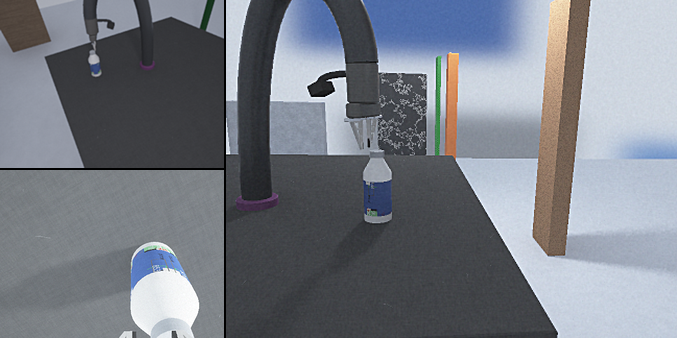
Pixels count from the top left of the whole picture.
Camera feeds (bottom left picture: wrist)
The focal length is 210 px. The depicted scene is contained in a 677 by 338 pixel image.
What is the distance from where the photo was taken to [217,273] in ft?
0.906

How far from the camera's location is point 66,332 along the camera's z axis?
330 millimetres

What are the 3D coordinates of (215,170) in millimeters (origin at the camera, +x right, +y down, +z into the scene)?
(114, -93, 236)

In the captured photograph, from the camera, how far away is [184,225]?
0.851ft

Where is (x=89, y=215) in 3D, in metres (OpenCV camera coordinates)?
(-0.026, -0.046, 0.266)

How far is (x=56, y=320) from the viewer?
32.3cm

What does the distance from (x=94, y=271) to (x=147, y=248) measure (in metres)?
0.081

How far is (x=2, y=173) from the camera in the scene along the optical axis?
259mm

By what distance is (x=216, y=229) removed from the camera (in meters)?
0.257

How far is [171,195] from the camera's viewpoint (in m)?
0.250

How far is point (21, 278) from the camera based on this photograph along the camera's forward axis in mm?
304

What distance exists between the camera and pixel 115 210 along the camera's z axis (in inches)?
10.28

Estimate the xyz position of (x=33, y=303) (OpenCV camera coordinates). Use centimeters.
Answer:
(-11.3, 7.2, 31.6)
